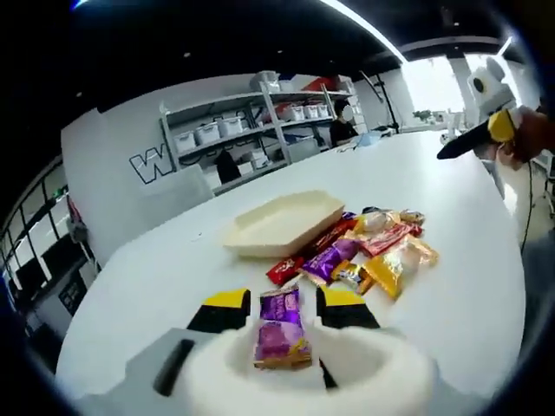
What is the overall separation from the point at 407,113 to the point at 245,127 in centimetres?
447.1

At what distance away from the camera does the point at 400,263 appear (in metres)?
0.134

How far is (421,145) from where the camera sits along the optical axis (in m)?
0.649

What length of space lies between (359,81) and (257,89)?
3675 mm

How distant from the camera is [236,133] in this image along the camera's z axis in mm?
2177

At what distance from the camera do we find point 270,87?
240.0cm

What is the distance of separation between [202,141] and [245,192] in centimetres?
151.2

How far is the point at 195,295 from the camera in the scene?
21.4cm

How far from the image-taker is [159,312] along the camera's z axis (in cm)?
18.8

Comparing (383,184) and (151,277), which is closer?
(151,277)

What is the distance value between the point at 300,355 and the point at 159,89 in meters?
3.225

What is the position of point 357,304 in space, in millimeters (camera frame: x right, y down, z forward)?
(39, 48, 77)

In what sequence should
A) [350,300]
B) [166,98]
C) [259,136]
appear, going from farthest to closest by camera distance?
[259,136] → [166,98] → [350,300]

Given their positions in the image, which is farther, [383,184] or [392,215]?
[383,184]

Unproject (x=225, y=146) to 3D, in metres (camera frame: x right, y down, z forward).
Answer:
(-0.831, -0.916, 2.527)

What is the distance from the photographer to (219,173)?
7.814 feet

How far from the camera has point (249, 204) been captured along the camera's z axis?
602 mm

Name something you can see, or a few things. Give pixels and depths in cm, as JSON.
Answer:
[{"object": "tray", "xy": [284, 223], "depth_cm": 34.1}, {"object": "counter", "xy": [157, 277], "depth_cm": 29.2}]
